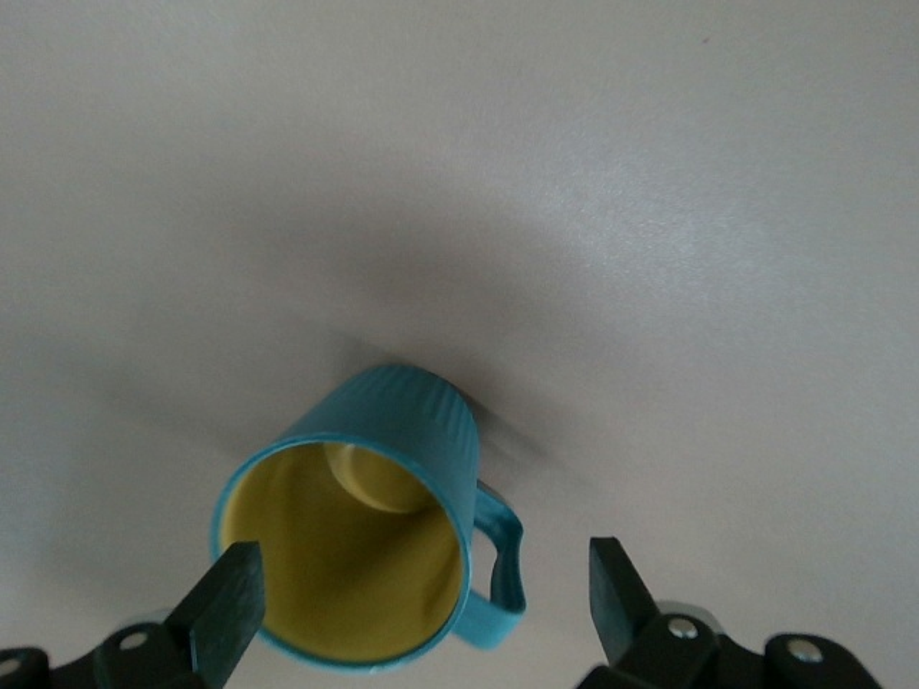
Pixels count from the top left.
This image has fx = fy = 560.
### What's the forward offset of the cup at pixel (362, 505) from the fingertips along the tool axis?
approximately 9.1 centimeters

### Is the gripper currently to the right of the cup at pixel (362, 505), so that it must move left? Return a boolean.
true

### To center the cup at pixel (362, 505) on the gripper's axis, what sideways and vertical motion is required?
left by 3.5 centimeters, down by 2.5 centimeters

